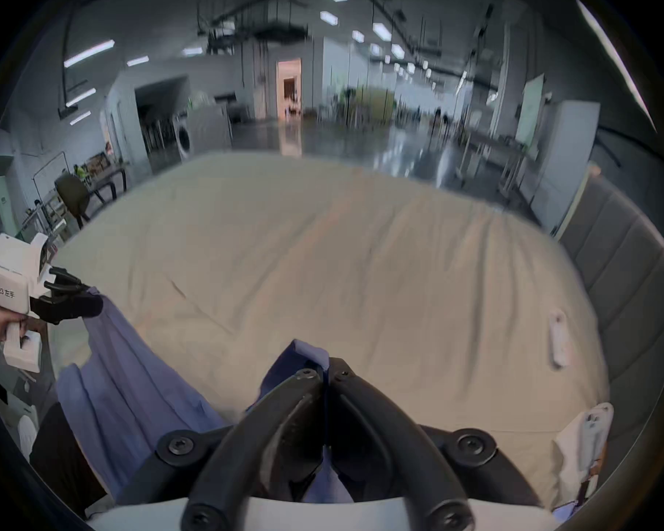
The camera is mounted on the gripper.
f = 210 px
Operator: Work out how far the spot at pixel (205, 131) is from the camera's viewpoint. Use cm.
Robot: I'd say 191.2 centimeters.
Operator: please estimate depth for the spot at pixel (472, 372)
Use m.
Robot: It's roughly 0.231 meters from the lens.
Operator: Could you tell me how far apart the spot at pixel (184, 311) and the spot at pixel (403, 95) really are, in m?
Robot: The distance is about 7.164 meters.
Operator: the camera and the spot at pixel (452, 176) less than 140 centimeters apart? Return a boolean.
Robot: false
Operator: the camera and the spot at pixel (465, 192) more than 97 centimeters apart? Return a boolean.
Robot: true
